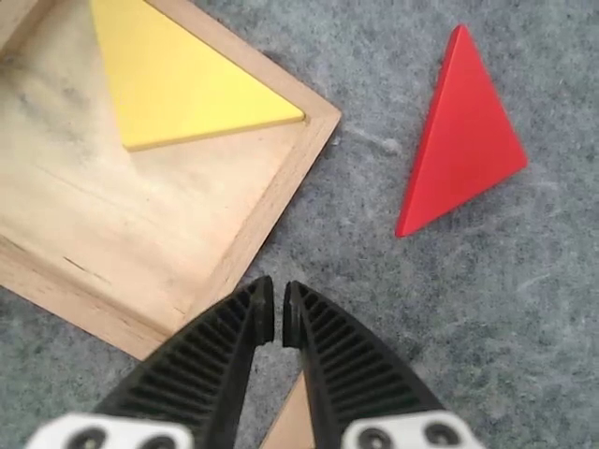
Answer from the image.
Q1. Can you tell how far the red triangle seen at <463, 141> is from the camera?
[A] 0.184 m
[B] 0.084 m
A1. [A] 0.184 m

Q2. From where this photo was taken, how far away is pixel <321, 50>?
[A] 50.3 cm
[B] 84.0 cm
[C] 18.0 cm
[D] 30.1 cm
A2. [C] 18.0 cm

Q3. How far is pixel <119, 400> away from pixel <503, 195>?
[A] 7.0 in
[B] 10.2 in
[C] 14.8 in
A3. [A] 7.0 in

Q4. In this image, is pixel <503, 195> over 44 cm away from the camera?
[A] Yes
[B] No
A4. [B] No

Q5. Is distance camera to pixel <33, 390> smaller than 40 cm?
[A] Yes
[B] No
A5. [A] Yes

